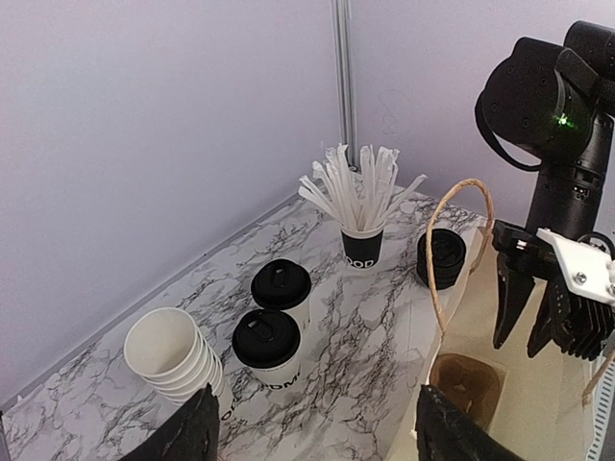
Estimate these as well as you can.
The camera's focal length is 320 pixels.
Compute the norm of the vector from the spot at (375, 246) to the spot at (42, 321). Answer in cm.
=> ~66.3 cm
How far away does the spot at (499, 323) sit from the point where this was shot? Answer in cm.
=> It's 22.6 cm away.
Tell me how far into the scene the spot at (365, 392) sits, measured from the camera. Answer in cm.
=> The depth is 43.4 cm.
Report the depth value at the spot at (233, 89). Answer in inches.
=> Maybe 24.7 in.
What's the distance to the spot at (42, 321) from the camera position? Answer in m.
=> Close to 0.461 m.
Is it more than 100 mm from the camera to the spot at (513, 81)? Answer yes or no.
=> Yes
